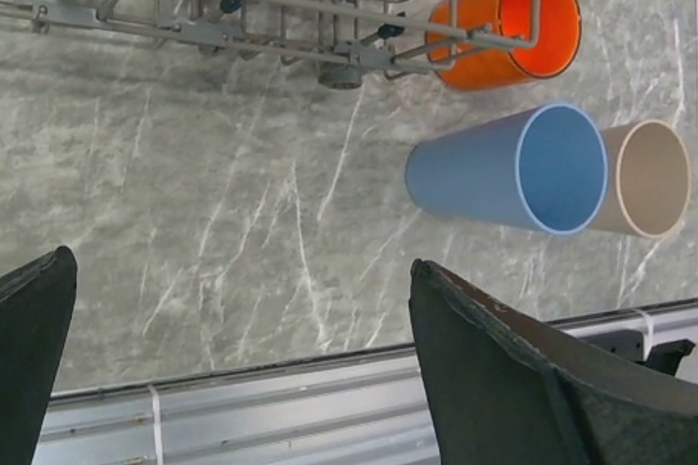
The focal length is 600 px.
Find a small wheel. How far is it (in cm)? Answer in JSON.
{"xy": [340, 78], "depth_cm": 44.3}
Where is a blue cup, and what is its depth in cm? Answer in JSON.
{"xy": [554, 190], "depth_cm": 43.3}
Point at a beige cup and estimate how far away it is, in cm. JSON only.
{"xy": [646, 195], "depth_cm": 47.1}
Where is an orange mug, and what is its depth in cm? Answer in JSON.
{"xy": [498, 2], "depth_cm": 42.6}
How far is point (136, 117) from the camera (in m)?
0.401
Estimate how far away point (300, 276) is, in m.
0.453
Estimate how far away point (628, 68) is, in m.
0.621
